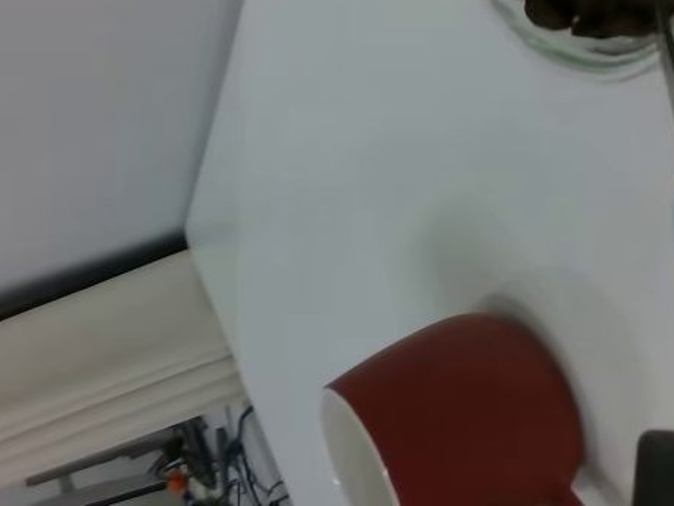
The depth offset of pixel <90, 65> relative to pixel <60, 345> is -348 mm.
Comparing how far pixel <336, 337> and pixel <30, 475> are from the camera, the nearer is pixel <336, 337>.
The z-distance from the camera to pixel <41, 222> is 812 mm.
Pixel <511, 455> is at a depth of 352 mm.
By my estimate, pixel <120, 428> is 959 mm from the camera.
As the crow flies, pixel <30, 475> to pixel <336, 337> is 481 mm.
